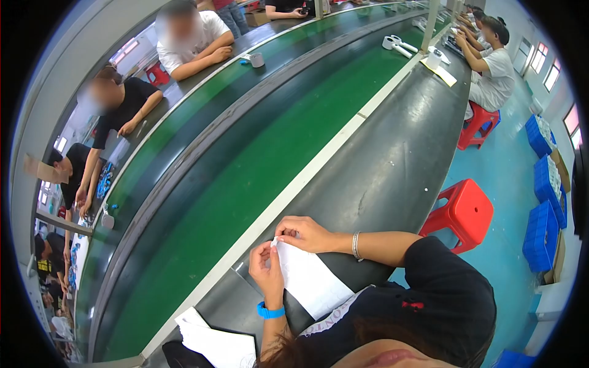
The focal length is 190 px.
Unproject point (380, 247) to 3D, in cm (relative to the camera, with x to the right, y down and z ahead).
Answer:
(17.0, 11.7, 35.3)

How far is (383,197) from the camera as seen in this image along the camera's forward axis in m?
0.44

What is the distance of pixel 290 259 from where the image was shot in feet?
1.34

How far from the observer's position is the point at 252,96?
2.008 ft

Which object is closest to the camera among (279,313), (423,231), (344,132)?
(279,313)

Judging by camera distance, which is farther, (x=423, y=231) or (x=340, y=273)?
(x=423, y=231)

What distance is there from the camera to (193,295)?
38.6cm

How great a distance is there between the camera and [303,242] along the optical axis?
0.37 metres

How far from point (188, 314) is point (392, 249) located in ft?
1.78

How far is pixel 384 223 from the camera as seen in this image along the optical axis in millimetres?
420

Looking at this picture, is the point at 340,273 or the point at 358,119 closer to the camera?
the point at 340,273

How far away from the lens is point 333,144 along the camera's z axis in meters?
0.48

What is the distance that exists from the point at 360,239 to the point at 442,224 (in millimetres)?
717

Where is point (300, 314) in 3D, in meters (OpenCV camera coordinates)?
(0.004, 0.282, 0.362)

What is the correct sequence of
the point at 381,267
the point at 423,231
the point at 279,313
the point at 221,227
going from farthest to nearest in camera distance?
1. the point at 423,231
2. the point at 221,227
3. the point at 381,267
4. the point at 279,313

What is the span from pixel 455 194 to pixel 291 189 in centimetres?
85.6

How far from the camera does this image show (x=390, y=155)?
1.559 ft

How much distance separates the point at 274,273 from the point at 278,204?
16.6cm

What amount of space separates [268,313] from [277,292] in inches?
2.10

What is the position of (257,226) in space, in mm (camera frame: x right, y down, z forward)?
(-98, 83, 431)

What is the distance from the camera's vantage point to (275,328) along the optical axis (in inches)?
12.48

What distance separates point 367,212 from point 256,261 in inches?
10.81

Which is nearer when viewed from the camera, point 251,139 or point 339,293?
point 339,293
